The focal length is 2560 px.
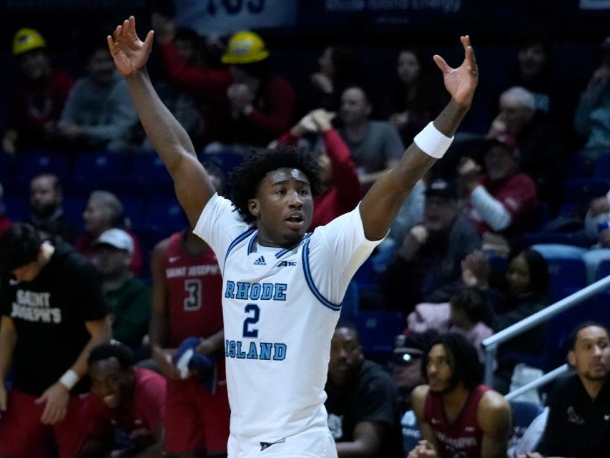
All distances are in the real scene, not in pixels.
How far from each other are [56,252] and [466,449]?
2.59 metres

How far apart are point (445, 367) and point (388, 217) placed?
15.0 feet

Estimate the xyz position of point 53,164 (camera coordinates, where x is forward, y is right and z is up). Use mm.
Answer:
(21443, -2104, 543)

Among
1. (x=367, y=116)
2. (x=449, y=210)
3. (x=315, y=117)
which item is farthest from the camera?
(x=367, y=116)

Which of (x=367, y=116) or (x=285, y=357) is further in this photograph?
(x=367, y=116)

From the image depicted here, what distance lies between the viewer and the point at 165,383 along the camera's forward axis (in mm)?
13950

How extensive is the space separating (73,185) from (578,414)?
9.74 meters

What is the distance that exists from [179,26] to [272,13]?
0.88 metres

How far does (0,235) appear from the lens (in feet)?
62.3

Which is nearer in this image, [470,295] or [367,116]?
[470,295]

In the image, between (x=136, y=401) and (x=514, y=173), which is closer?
(x=136, y=401)

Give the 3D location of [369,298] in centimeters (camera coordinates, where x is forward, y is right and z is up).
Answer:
(1671, 42, -45)

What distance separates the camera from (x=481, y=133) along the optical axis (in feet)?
62.5

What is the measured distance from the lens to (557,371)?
13.6 meters

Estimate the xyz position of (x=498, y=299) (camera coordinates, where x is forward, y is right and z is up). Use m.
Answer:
(15.15, 1.14, -0.42)

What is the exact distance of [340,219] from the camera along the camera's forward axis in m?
8.15

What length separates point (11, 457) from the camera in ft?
44.8

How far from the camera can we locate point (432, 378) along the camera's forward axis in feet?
40.5

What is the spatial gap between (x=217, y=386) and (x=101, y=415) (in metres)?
1.59

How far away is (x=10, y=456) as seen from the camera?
13.7 metres

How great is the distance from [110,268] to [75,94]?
5.14 metres

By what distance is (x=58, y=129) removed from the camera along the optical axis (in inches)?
844

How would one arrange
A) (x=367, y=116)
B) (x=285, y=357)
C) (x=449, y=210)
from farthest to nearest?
(x=367, y=116) > (x=449, y=210) > (x=285, y=357)
